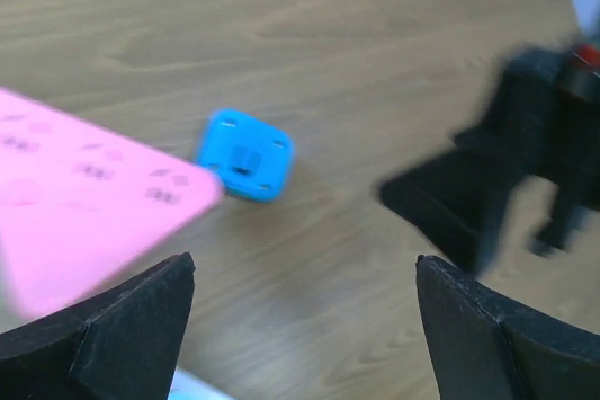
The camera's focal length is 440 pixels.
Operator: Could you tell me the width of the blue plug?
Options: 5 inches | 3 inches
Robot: 3 inches
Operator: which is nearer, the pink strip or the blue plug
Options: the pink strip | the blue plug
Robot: the pink strip
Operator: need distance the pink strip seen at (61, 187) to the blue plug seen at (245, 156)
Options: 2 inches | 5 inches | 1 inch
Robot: 5 inches
